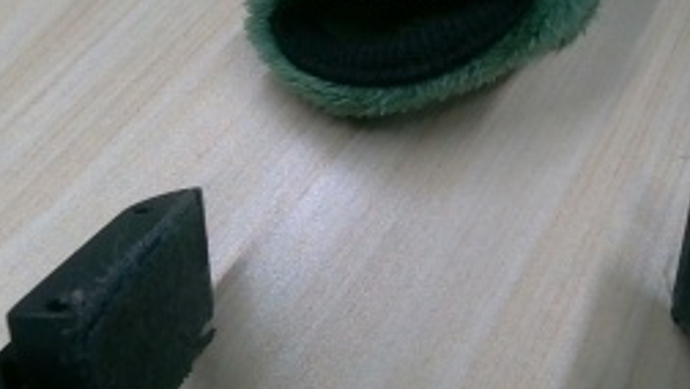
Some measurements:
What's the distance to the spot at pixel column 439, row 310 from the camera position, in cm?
That's 10.3 cm.

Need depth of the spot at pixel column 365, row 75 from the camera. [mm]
108 mm.

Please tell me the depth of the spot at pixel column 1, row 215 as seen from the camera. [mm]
About 118 mm from the camera.

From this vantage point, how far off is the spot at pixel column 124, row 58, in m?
Around 0.133 m.

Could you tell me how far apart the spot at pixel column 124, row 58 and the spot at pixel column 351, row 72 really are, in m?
approx 0.056 m

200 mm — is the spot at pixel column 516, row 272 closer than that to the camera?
yep

